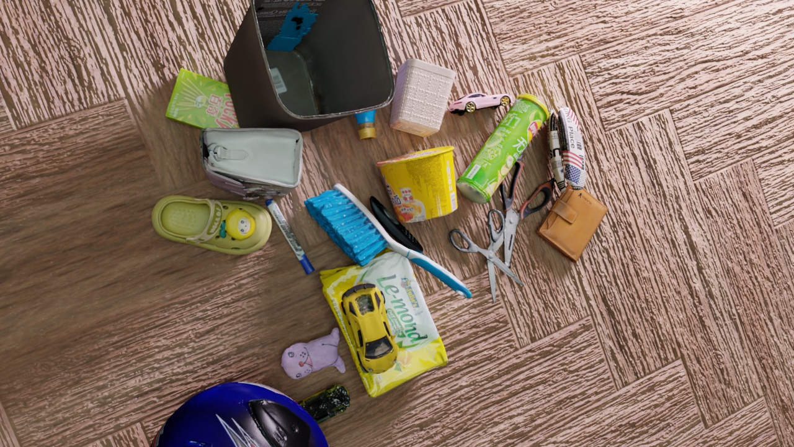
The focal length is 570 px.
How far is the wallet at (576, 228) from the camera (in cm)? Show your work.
Edge pixels: (589, 192), (555, 248)
Real span across the view: about 12.8 cm
Span in pixels = sqrt((589 - 555)^2 + (248 - 192)^2) = 66 px
Distance = focal length * real span / span in pixels = 570 * 12.8 / 66 = 110.5 cm
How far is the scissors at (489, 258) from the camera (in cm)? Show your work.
Edge pixels: (453, 229), (495, 301)
Real span across the view: about 15.7 cm
Span in pixels = sqrt((495 - 453)^2 + (301 - 229)^2) = 83 px
Distance = focal length * real span / span in pixels = 570 * 15.7 / 83 = 107.8 cm
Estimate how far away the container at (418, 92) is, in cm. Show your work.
Edge pixels: (429, 63), (410, 133)
Real span across the view: about 13.0 cm
Span in pixels = sqrt((429 - 410)^2 + (133 - 63)^2) = 73 px
Distance = focal length * real span / span in pixels = 570 * 13.0 / 73 = 101.5 cm
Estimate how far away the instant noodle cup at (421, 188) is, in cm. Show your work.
Edge pixels: (376, 166), (454, 148)
Real span across the view: about 13.9 cm
Span in pixels = sqrt((454 - 376)^2 + (166 - 148)^2) = 80 px
Distance = focal length * real span / span in pixels = 570 * 13.9 / 80 = 99.0 cm
